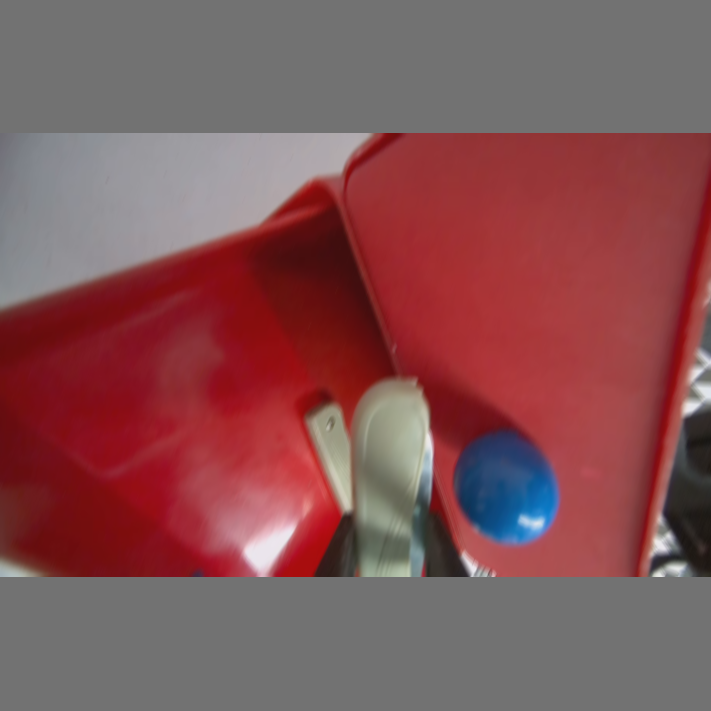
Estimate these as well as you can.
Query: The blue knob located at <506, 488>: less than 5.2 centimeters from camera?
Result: no
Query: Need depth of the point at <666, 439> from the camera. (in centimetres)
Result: around 5.8 centimeters
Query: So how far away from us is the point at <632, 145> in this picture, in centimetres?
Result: around 4.5 centimeters
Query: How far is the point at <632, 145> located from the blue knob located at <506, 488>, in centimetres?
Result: around 8.0 centimeters
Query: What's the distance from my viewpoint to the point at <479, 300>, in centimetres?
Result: around 7.1 centimeters
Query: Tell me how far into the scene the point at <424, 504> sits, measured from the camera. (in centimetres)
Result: around 7.9 centimeters
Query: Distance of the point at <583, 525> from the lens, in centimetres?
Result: around 8.4 centimeters
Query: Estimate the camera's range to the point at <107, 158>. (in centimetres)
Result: around 15.2 centimeters
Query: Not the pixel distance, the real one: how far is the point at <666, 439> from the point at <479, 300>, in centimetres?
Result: around 5.3 centimeters
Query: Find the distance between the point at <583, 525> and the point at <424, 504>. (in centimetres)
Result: around 5.8 centimeters
